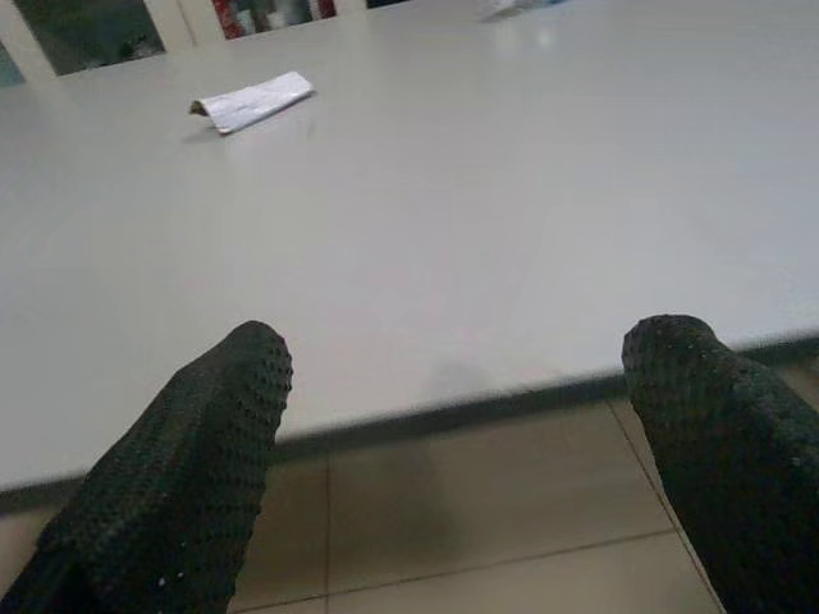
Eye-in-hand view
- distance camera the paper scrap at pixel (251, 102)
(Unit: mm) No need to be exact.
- 432 millimetres
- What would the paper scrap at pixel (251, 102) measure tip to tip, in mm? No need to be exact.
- 93 millimetres
